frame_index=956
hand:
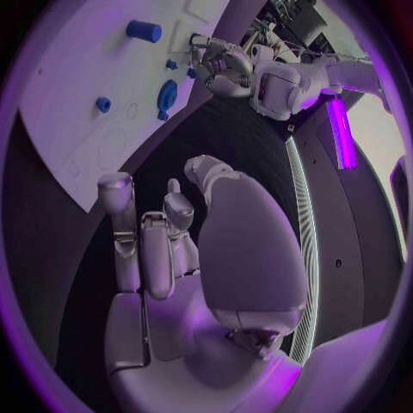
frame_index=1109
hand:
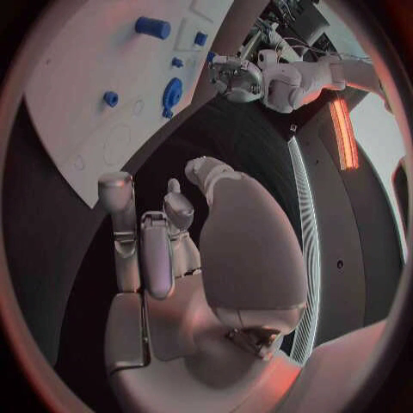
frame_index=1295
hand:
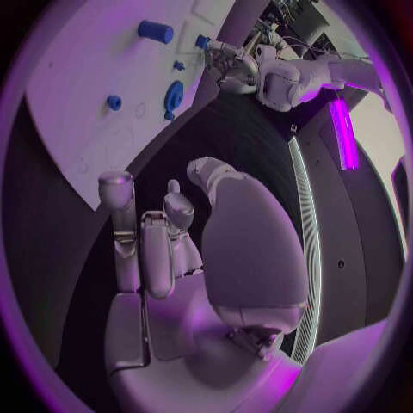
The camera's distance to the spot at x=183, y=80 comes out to 22 centimeters.
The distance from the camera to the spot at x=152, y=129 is 23 centimeters.
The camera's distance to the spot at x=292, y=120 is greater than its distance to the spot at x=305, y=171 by 39 centimeters.
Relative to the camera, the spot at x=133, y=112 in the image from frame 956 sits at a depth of 16 centimeters.
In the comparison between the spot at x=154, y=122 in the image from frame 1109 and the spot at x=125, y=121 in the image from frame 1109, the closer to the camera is the spot at x=125, y=121 in the image from frame 1109.
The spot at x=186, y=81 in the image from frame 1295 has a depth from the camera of 23 centimeters.
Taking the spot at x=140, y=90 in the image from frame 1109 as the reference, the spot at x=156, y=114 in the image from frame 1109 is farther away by 8 centimeters.
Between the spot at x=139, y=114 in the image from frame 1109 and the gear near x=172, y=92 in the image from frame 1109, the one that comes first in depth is the spot at x=139, y=114 in the image from frame 1109.
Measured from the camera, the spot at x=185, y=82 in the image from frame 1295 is 23 centimeters away.
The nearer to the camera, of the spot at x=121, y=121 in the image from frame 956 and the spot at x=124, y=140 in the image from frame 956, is the spot at x=121, y=121 in the image from frame 956.
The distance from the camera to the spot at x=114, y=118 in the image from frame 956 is 12 centimeters.
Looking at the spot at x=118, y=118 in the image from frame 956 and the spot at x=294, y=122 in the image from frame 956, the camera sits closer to the spot at x=118, y=118 in the image from frame 956.
